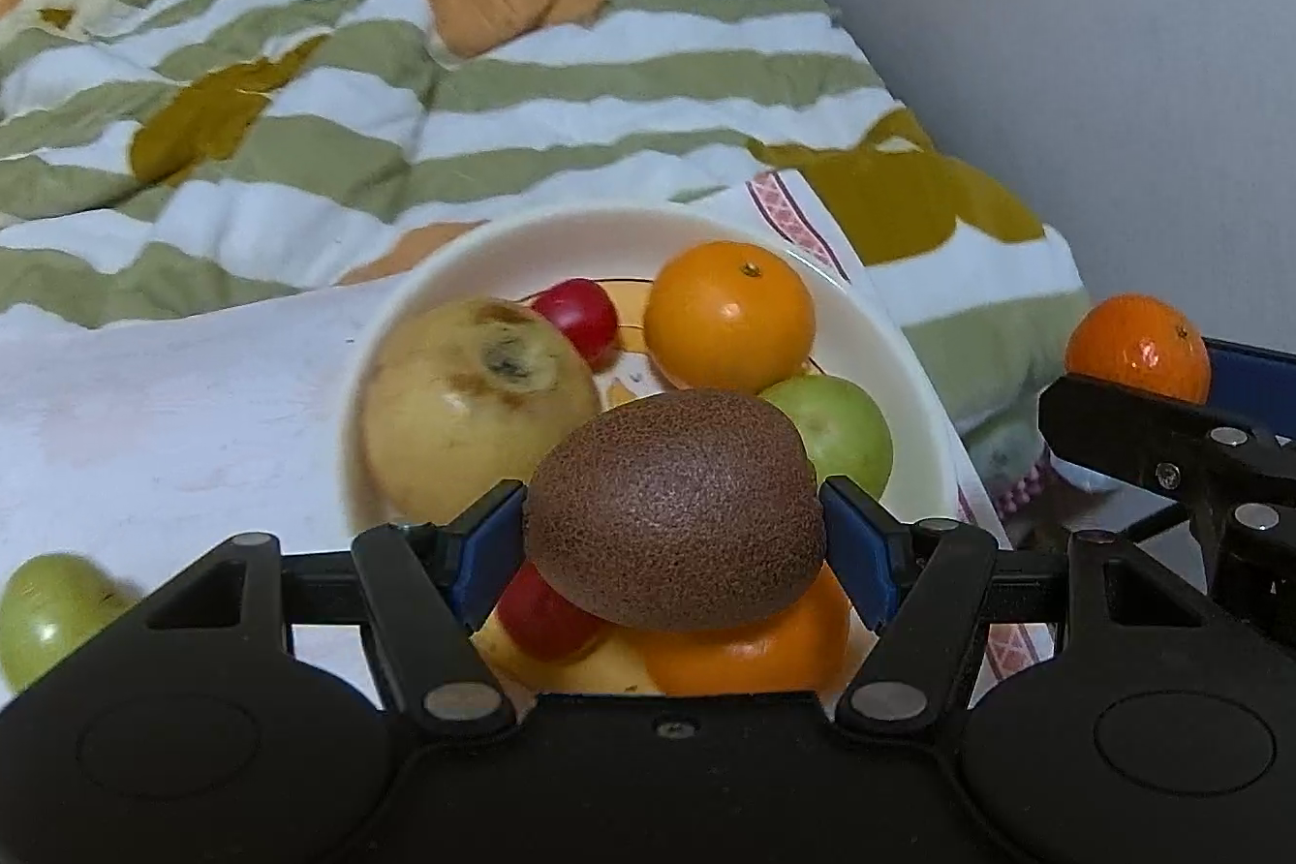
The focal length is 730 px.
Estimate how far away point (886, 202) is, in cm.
49.7
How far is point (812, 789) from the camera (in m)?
0.051
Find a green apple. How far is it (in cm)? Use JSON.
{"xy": [846, 434], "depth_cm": 21.0}
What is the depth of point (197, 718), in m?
0.050
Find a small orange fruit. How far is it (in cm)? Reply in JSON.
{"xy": [726, 312], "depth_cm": 23.3}
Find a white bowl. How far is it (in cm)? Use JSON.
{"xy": [619, 246], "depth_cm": 27.5}
